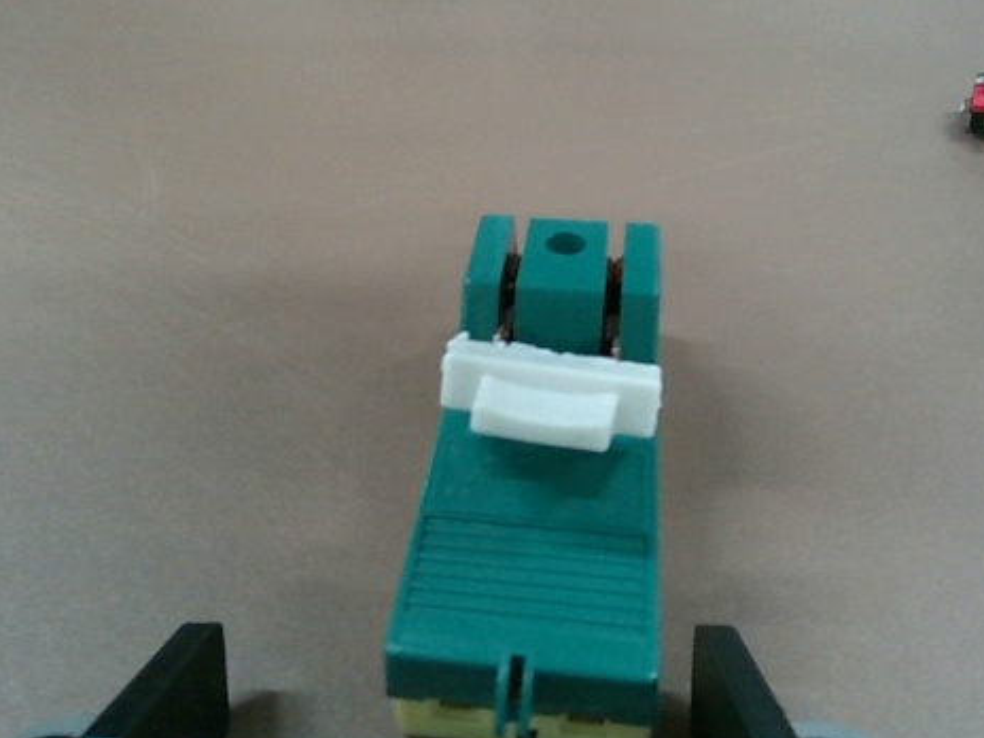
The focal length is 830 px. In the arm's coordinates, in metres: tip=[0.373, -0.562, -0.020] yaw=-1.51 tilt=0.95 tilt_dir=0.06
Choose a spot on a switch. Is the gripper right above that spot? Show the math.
Switch: at (535, 548)
Going straight down, the gripper lands at: (459, 676)
Offset right in the image: about 0.015 m
Offset up in the image: about 0.002 m
Image right, in the arm's axes = (cos(yaw), sin(yaw)) = (cos(-1.51), sin(-1.51)) = (0.061, -0.998)
Image up, in the arm's axes = (-sin(yaw), cos(yaw)) = (0.998, 0.061)
Move = offset right * image right + offset up * image up = 0.015 * (0.061, -0.998) + 0.002 * (0.998, 0.061) = (0.003, -0.015) m
Goal = tip + move = (0.373, -0.562) + (0.003, -0.015) = (0.376, -0.577) m
Distance to move = sqrt(0.003^2 + (-0.015)^2) = 0.015 m
Lined up (within 0.02 m)? 0.015 < 0.02, so yes
